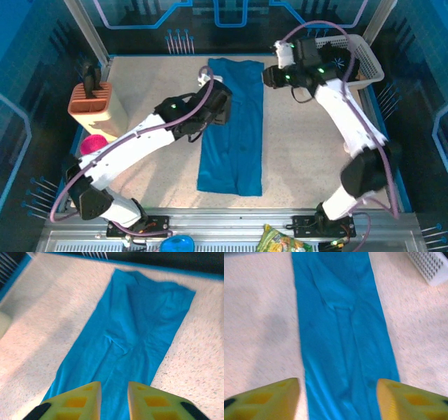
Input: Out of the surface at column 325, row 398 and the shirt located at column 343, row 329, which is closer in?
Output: That's the surface at column 325, row 398.
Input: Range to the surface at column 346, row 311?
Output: The surface at column 346, row 311 sits about 38.9 cm away.
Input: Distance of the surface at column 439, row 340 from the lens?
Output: Roughly 37.6 cm.
